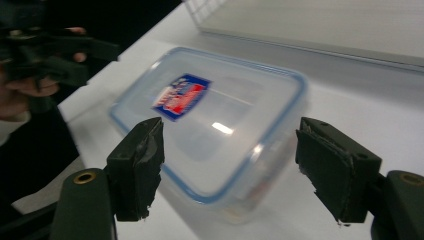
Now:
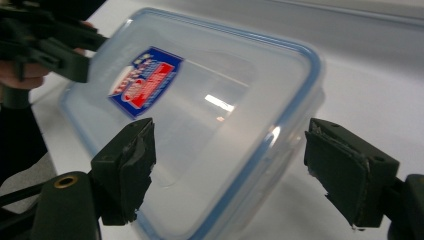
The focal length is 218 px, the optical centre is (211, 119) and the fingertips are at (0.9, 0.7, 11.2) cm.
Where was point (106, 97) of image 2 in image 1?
[150, 108]
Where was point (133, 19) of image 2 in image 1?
[169, 55]
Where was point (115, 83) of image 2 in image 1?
[157, 98]
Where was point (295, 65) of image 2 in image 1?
[289, 85]
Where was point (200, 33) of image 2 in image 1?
[223, 65]
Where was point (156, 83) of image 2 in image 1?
[191, 97]
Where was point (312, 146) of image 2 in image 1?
[302, 145]
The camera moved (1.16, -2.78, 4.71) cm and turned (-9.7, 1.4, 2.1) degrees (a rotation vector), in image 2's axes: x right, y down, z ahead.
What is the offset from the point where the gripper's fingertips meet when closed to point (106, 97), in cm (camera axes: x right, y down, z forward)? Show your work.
Match in image 1: (150, 108)
Lens distortion: small
Corrected for the turn = (150, 108) rotated by (9.7, -1.4, -2.1) degrees = (142, 73)
Shift in x = 142 − 106 = 36 px
Pixels from centre = 142 − 211 = -69 px
Depth = (focal length × move right − pixels from centre × move ahead) ÷ shift = (218 × 1.16 − (-69) × 4.71) ÷ 36 = (252.88 − (-324.99)) ÷ 36 = 577.87 ÷ 36 = 16.1 cm
Right of the camera = (x − centre x) × depth ÷ focal length = (106 − 211) × 16.1 ÷ 218 = -7.8 cm
Down from the camera = (y − centre y) × depth ÷ focal length = (97 − 119) × 16.1 ÷ 218 = -1.6 cm
From the fingertips = (right, down, depth) − fingertips = (-7.8, -1.6, 16.1) − (0.9, 0.7, 11.2) = (-8.7, -2.3, 4.9) cm
Would closing now pinch that exact spot? no
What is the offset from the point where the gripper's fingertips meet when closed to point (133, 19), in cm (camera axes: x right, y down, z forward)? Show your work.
Match in image 1: (169, 55)
Lens distortion: small
Corrected for the turn = (169, 55) rotated by (9.7, -1.4, -2.1) degrees = (157, 14)
Shift in x = 157 − 133 = 24 px
Pixels from centre = 157 − 211 = -54 px
Depth = (focal length × move right − pixels from centre × move ahead) ÷ shift = (218 × 1.16 − (-54) × 4.71) ÷ 24 = (252.88 − (-254.34)) ÷ 24 = 507.22 ÷ 24 = 21.1 cm
Right of the camera = (x − centre x) × depth ÷ focal length = (133 − 211) × 21.1 ÷ 218 = -7.5 cm
Down from the camera = (y − centre y) × depth ÷ focal length = (19 − 119) × 21.1 ÷ 218 = -9.7 cm
From the fingertips = (right, down, depth) − fingertips = (-7.5, -9.7, 21.1) − (0.9, 0.7, 11.2) = (-8.4, -10.4, 9.9) cm
Would closing now pinch that exact spot? no
